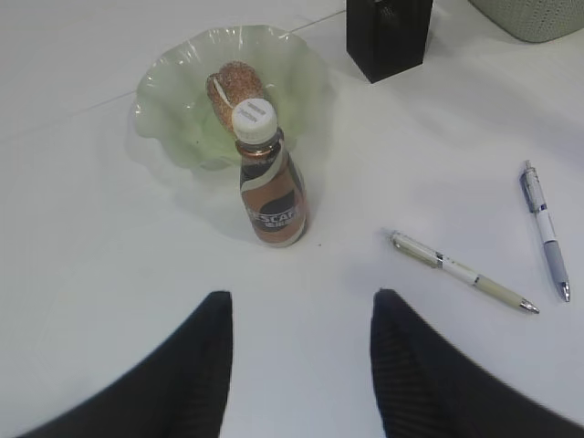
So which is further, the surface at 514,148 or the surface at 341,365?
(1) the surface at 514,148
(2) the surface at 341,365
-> 1
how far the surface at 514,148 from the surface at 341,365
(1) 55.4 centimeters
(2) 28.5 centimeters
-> 2
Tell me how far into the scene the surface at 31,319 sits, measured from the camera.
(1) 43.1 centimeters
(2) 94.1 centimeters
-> 1
